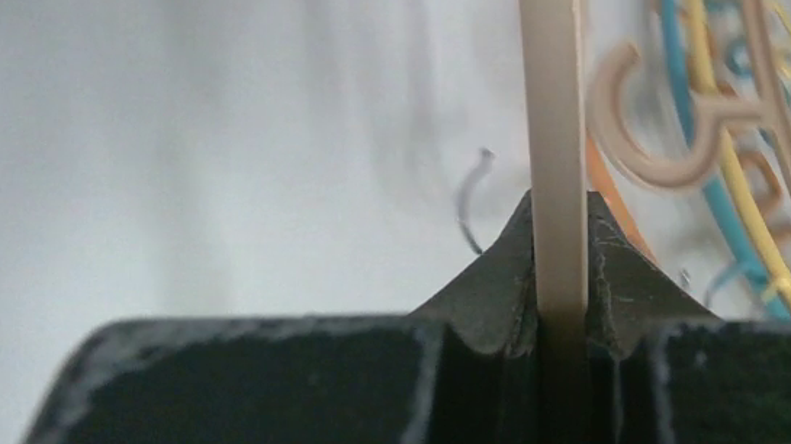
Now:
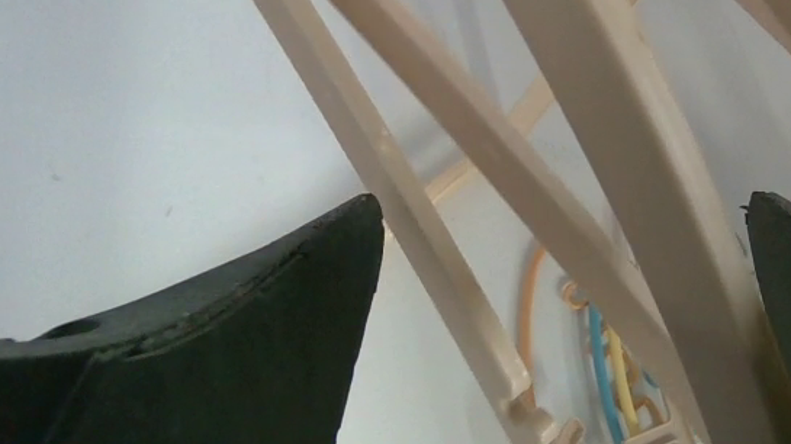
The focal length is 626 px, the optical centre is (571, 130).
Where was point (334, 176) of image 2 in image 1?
out of view
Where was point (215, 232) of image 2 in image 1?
out of view
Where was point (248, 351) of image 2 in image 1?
on the gripper
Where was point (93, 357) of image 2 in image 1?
on the gripper
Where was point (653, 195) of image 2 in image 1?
moved
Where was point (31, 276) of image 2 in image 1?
out of view
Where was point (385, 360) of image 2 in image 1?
out of view
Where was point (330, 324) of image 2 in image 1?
on the gripper
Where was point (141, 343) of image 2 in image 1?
on the gripper
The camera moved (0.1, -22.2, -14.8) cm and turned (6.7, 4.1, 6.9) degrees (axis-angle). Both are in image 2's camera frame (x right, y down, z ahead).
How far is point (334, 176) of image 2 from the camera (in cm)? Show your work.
Same point in image 1: out of view, so can't triangulate
Depth by eye ≈ 50.8 cm
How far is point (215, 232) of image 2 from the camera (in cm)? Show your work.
Same point in image 1: out of view, so can't triangulate
Depth by eye ≈ 45.1 cm
